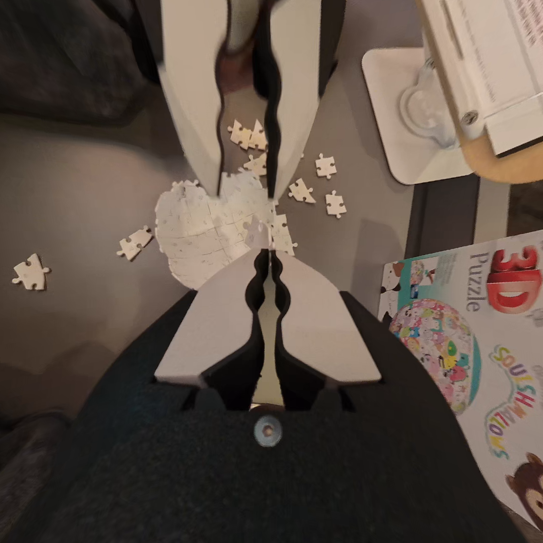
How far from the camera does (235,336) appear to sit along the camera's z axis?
7.5cm

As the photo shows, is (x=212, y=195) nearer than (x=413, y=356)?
No

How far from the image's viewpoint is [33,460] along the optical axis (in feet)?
0.674

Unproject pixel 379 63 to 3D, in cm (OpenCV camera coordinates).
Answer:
(17.2, -33.3, 37.0)

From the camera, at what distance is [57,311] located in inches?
10.05

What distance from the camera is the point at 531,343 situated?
160 mm

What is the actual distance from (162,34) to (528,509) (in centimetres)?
32.2

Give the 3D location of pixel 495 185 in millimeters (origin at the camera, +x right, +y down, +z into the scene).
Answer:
(381, -146, 394)

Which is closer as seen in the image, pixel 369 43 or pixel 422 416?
pixel 422 416

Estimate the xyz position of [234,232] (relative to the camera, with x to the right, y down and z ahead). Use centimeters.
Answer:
(-3.7, -3.9, 23.0)

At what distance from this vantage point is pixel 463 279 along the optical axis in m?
0.218

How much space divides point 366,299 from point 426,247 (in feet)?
0.433

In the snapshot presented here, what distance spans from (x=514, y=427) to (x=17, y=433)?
0.424 m

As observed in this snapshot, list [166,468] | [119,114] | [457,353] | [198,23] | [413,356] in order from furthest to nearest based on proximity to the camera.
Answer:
1. [119,114]
2. [457,353]
3. [198,23]
4. [413,356]
5. [166,468]

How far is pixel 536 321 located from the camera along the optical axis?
160 millimetres

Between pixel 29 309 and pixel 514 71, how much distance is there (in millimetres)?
532

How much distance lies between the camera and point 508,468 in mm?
158

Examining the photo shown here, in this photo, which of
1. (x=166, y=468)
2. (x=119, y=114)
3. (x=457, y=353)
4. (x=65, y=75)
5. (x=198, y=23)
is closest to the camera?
(x=166, y=468)

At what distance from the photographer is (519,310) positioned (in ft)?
0.561

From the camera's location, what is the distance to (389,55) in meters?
0.375

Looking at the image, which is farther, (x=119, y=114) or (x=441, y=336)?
(x=119, y=114)

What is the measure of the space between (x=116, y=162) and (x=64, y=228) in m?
0.098

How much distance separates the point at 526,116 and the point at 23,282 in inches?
20.67
